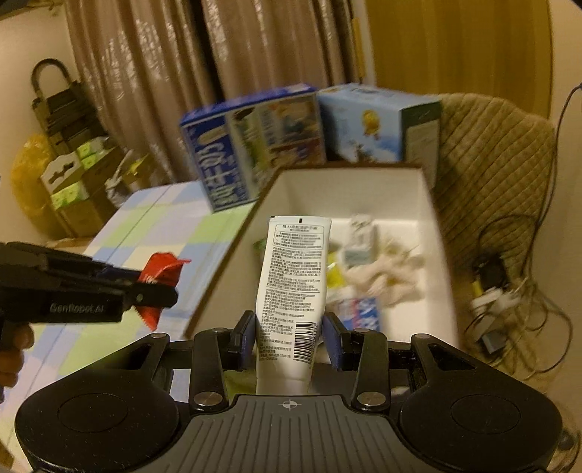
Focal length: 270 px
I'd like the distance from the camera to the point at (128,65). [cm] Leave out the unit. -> 131.9
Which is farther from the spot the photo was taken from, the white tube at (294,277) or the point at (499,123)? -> point at (499,123)
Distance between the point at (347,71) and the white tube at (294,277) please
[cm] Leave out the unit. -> 138.5
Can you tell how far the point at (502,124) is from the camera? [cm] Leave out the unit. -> 48.8
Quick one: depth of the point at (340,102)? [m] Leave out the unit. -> 0.514
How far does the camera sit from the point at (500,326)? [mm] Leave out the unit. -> 533
